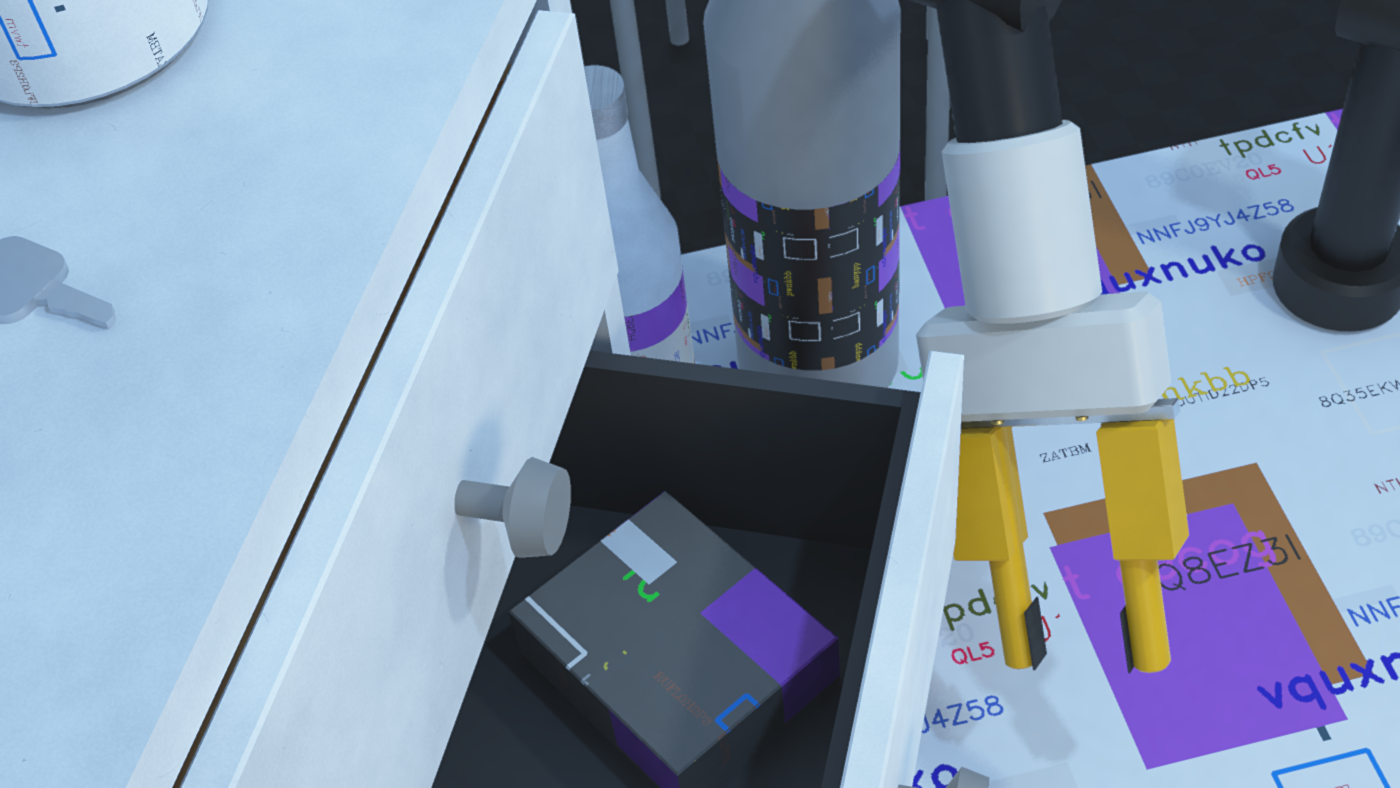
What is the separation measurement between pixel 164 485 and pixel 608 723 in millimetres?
269

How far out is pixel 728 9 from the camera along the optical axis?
76.8cm

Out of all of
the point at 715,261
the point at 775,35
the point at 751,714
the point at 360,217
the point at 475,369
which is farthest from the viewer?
the point at 715,261

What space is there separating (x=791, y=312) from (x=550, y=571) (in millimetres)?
233

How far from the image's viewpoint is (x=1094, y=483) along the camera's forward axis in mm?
896

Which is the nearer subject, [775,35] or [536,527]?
[536,527]

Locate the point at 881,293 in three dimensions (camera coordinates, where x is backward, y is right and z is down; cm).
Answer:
(-88.4, 9.1, -5.0)

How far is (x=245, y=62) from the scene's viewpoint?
498 mm

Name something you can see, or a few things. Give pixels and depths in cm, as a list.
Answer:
- box (676, 647): 63.6 cm

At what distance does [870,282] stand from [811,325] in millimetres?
37

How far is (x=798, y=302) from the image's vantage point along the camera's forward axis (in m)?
0.869

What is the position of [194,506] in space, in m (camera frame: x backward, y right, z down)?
(-0.396, -0.114, 0.025)

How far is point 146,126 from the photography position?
483mm

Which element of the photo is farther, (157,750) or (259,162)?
(259,162)

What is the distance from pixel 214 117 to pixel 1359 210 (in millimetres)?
623

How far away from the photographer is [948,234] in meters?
1.017

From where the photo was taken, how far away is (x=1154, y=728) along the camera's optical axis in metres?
0.805

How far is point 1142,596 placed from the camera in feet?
2.279
